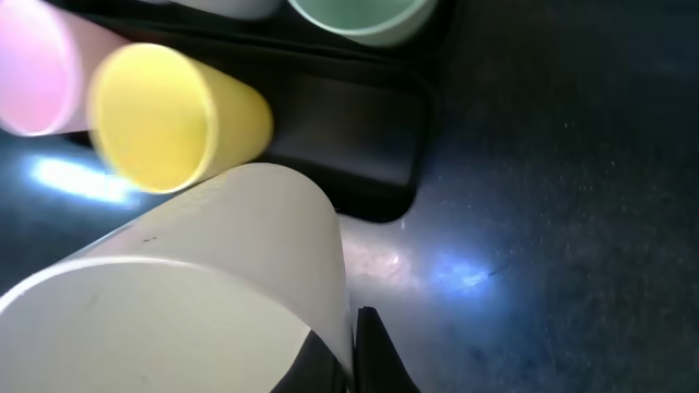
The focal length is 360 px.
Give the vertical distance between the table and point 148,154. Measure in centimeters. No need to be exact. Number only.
7

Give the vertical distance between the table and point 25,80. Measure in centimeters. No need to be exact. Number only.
7

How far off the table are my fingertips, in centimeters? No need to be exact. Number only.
15

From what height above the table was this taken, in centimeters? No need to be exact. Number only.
23

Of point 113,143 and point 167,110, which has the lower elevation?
point 167,110

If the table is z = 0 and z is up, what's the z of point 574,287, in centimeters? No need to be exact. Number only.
0

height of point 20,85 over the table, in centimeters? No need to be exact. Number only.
7

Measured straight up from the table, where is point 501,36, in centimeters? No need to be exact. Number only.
0

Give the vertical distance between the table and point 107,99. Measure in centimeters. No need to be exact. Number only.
7

